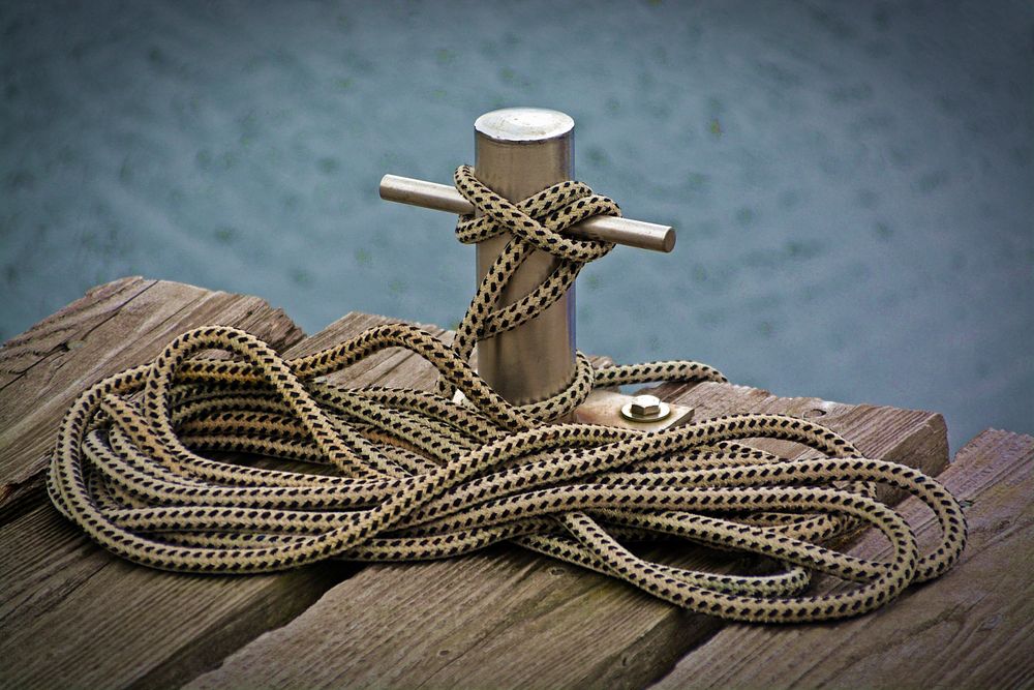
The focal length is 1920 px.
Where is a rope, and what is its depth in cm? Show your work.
Location: (476, 458)
Edges: (60, 427), (960, 508)
Size in pixels = sqrt((960 - 60)^2 + (508 - 427)^2) = 904 px
True size: about 69.1 cm
Distance from the camera = focal length * true size / size in pixels = 1920 * 69.1 / 904 = 146.8 cm
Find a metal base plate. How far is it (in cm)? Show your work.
Location: (614, 417)
Edges: (575, 408), (692, 419)
Size in pixels = sqrt((692 - 575)^2 + (419 - 408)^2) = 118 px
True size: about 9.9 cm
Distance from the camera = focal length * true size / size in pixels = 1920 * 9.9 / 118 = 161.1 cm
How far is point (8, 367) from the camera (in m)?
1.739
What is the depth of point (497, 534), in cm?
144.9
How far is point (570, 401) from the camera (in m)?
1.585
